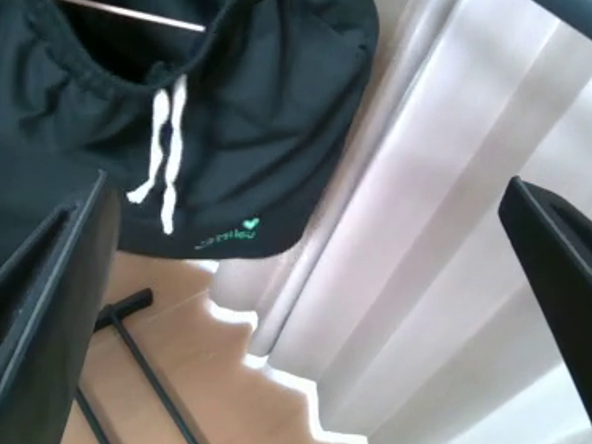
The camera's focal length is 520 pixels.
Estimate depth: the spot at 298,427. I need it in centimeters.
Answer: 123.3
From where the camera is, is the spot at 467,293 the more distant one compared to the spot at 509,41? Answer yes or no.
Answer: Yes.
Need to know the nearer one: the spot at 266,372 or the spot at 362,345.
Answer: spot at 362,345
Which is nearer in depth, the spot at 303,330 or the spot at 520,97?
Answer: spot at 520,97
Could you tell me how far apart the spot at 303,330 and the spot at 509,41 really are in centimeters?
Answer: 81.9
